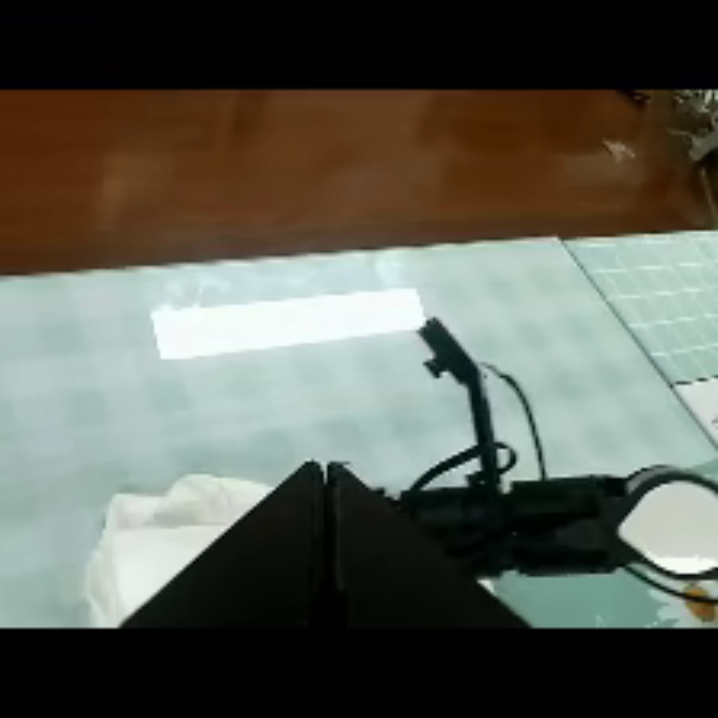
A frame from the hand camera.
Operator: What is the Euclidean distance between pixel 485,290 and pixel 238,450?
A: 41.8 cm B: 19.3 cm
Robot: A
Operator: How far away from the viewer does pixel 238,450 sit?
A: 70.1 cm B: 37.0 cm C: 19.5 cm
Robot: A
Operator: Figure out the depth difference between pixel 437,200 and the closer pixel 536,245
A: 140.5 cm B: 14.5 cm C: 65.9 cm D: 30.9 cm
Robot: A
